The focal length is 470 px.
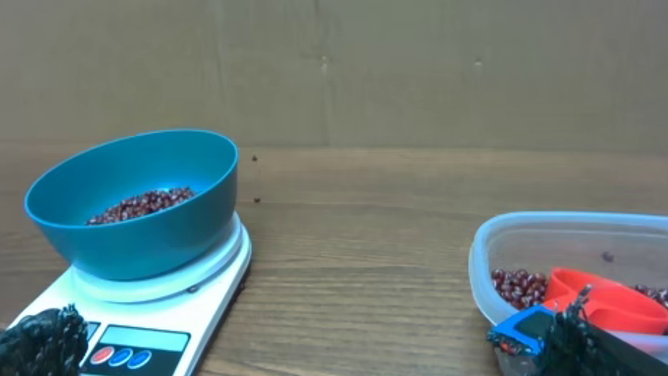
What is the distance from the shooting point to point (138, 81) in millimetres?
672

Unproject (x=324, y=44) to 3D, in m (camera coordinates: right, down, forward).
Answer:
(-0.013, -0.185, 0.592)

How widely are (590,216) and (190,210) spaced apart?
27.5cm

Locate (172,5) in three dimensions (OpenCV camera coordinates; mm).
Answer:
(-217, -246, 608)

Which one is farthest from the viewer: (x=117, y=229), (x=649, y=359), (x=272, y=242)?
(x=272, y=242)

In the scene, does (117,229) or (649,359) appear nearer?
(649,359)

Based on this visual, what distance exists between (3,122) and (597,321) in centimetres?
87.9

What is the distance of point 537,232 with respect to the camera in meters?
0.330

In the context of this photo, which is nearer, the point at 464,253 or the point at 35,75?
the point at 464,253

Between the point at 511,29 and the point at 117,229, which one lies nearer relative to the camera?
the point at 117,229

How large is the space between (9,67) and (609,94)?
853 mm

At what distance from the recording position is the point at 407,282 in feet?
1.286

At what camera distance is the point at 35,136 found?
0.760m

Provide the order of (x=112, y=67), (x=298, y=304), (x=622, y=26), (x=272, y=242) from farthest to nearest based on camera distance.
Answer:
1. (x=112, y=67)
2. (x=622, y=26)
3. (x=272, y=242)
4. (x=298, y=304)

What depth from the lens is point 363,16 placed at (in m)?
0.567

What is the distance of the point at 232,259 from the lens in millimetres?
393

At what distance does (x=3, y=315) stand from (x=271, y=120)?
0.388m

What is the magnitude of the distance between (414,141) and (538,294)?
1.107 ft

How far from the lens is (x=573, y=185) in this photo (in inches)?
20.17

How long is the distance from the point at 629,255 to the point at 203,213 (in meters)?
0.297

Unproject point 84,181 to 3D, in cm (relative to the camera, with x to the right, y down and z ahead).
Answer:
(-22.6, -0.6, 41.5)

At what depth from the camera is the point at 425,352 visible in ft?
1.074

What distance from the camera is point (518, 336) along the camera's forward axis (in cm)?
21.2
